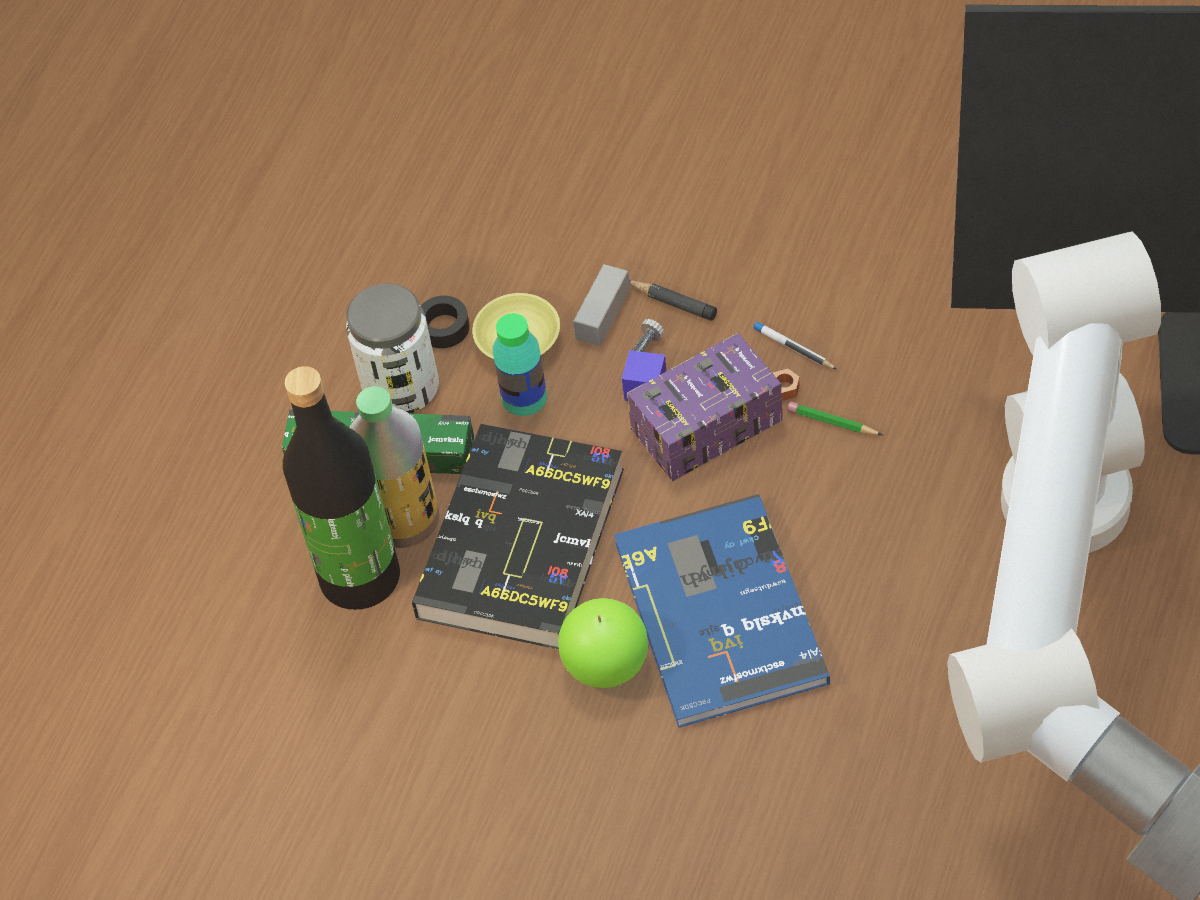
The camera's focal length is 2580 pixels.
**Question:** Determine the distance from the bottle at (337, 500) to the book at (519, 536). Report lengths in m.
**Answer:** Around 0.21 meters

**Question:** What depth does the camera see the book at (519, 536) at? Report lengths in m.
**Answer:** Around 2.36 meters

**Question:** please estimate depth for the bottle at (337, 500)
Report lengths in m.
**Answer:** Around 2.22 meters

